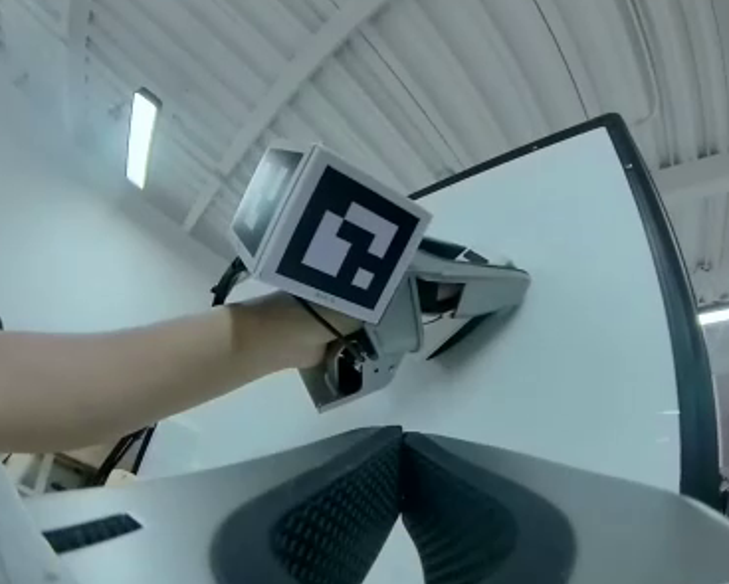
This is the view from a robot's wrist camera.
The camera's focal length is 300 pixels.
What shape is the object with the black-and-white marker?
A cube
ok so the whiteboard at pixel (589, 297) and point (377, 262), which one is further away from the camera in this shot
Tell me briefly.
That's the whiteboard at pixel (589, 297).
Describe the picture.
A person's arm extends toward a hand-held gripper device with a marker cube, in front of a large white panel with a dark frame, under a white ribbed ceiling.
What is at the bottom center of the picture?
Dark textured gripper fingers
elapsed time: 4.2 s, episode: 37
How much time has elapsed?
4.2 s
